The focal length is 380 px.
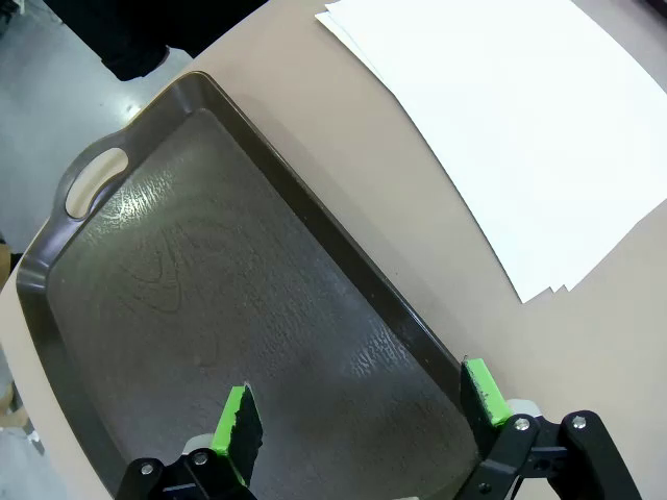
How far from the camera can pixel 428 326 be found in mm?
237

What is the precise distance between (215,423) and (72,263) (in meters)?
0.20

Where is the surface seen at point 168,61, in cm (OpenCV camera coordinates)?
(-74.3, -87.3, 144.0)

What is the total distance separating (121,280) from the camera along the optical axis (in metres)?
0.28

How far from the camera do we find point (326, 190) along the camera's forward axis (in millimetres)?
261

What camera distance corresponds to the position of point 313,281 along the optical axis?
25.0 cm

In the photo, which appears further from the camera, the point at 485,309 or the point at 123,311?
the point at 123,311

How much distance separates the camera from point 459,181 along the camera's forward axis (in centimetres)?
24.6

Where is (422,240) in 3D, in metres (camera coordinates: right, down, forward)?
(0.059, -0.010, 0.245)

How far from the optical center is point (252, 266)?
0.850ft

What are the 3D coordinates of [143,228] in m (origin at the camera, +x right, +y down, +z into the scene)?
(-0.154, -0.022, 0.281)

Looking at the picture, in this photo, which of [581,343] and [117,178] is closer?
[581,343]

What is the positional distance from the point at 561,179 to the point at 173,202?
0.29m

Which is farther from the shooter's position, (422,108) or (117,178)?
(117,178)

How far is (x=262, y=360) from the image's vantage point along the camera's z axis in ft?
0.82

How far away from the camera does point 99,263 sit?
286 millimetres

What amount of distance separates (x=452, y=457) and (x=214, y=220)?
238mm

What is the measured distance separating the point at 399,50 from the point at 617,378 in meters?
0.30

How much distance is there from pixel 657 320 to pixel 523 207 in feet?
0.47

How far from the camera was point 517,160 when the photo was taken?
0.790ft

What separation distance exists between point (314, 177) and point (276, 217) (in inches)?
1.53
